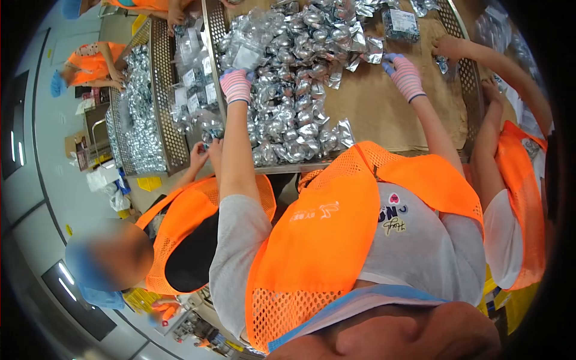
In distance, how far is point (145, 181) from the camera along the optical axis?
2.211m

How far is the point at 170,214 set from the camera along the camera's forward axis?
20.34 inches

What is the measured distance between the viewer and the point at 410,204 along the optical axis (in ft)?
0.715

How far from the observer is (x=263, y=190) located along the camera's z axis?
31.34 inches

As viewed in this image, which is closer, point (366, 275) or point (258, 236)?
point (366, 275)

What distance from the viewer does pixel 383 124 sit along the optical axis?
48.0 cm

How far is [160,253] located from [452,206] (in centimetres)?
68.0

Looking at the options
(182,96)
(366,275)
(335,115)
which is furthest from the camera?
(182,96)

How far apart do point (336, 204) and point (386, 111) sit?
1.316ft

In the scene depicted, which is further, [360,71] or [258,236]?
[360,71]

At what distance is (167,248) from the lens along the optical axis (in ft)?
1.351

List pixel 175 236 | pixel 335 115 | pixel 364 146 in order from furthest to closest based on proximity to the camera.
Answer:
pixel 335 115 → pixel 175 236 → pixel 364 146

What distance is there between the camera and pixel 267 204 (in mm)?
785

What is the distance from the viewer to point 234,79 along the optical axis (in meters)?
0.420

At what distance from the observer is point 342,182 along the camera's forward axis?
0.307 m

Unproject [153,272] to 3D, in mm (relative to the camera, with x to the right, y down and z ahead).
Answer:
(-351, 268, 380)

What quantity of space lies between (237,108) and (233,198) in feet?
0.742

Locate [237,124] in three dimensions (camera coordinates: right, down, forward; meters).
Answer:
(-0.091, -0.120, 0.403)

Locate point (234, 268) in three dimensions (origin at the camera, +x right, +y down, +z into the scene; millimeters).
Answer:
(-58, 122, 223)

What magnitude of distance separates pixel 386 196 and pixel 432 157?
15.7 centimetres

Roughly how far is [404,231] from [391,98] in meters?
0.442

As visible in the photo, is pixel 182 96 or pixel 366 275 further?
pixel 182 96

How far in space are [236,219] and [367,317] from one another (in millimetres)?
248
